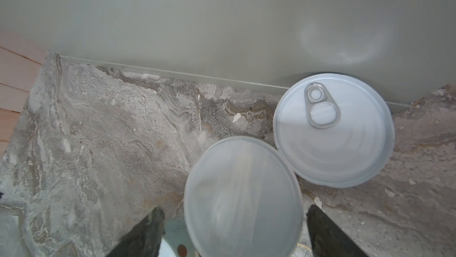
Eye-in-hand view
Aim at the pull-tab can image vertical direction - up
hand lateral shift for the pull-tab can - right: 71 mm
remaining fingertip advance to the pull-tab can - 41 mm
